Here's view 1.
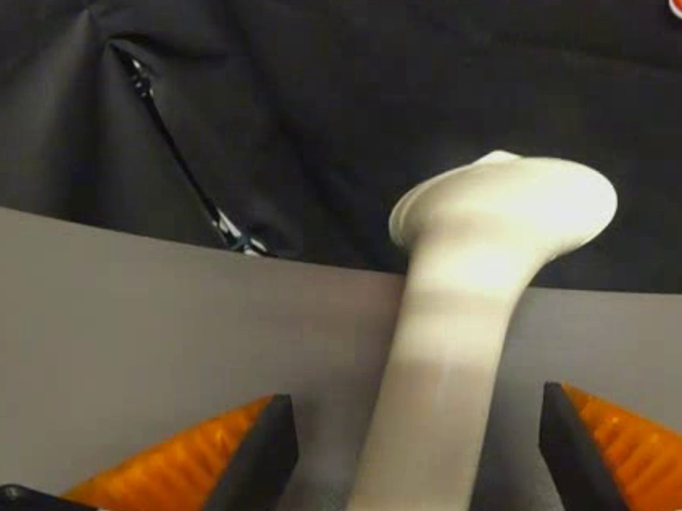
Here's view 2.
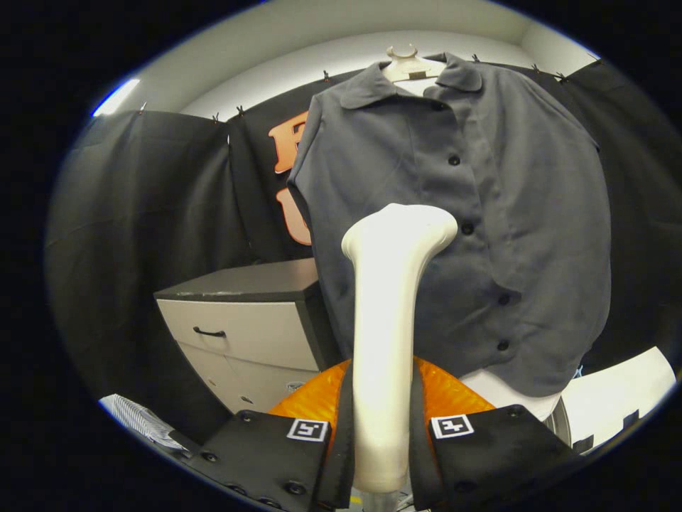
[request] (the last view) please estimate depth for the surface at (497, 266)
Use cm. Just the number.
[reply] 23.0
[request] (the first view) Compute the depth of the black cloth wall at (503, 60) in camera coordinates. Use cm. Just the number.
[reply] 45.5
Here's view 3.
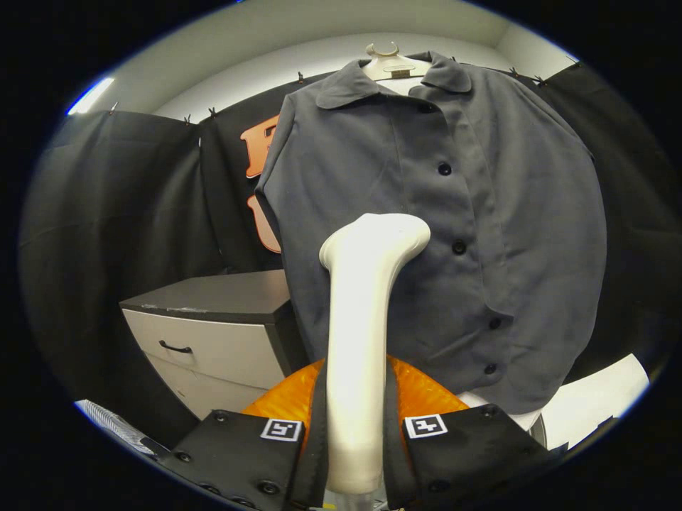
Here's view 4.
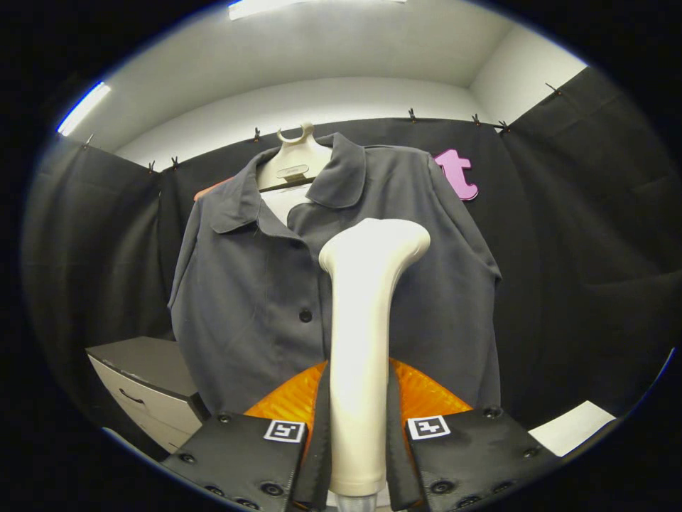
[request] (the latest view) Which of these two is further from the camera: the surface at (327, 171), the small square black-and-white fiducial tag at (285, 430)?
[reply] surface at (327, 171)
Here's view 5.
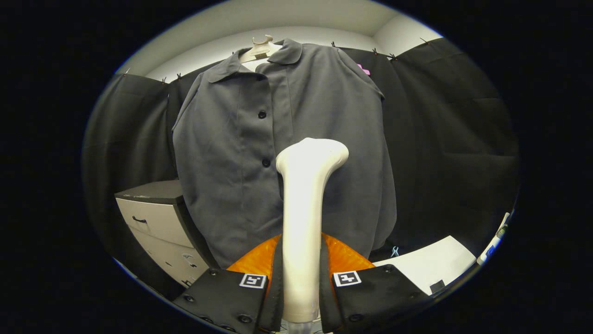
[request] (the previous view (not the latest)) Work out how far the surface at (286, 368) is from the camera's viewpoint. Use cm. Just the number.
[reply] 24.8
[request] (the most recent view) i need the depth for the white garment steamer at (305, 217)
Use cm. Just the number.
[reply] 11.3
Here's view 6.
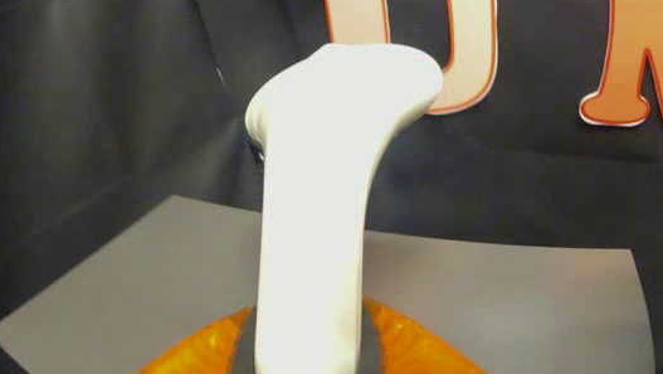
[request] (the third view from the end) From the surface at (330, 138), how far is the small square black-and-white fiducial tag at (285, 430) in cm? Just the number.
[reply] 39.1
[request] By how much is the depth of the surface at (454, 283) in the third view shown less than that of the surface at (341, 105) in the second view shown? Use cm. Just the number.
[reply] 6.5
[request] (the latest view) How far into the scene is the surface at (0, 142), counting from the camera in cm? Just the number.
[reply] 45.9
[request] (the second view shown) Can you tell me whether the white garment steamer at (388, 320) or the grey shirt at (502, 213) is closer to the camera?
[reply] white garment steamer
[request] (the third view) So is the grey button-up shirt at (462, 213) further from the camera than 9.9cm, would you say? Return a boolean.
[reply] true
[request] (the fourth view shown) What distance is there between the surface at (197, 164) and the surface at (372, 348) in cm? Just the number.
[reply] 143.2
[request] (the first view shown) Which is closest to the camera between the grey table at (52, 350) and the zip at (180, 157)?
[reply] grey table
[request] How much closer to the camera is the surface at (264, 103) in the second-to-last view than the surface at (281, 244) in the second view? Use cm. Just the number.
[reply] 90.0
